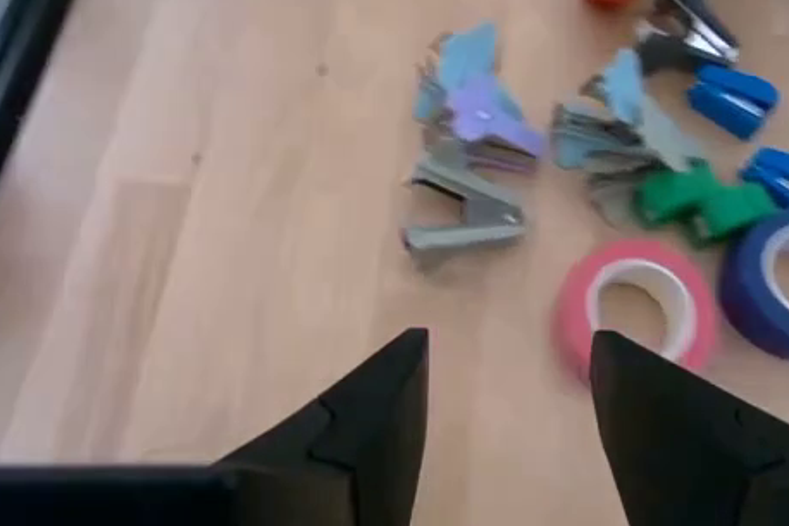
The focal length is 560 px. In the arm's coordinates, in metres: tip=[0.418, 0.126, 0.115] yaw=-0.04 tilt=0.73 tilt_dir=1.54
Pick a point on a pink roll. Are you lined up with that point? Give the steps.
Pink roll: pixel (639, 311)
Where the gripper would land if lowered vertically: (493, 421)
Error right in the picture: about 0.064 m
Error up in the picture: about 0.047 m
Picture right, in the arm's axes = (cos(yaw), sin(yaw)) = (cos(-0.04), sin(-0.04)) = (0.999, -0.040)
Picture up, in the arm's axes = (-sin(yaw), cos(yaw)) = (0.040, 0.999)
Move = error right * picture right + error up * picture up = 0.064 * (0.999, -0.040) + 0.047 * (0.040, 0.999) = (0.066, 0.044) m
Target = tip + move = (0.418, 0.126) + (0.066, 0.044) = (0.484, 0.170) m
Length of the move = sqrt(0.066^2 + 0.044^2) = 0.079 m
Lined up (within 0.02 m)? 0.079 >= 0.02, so no
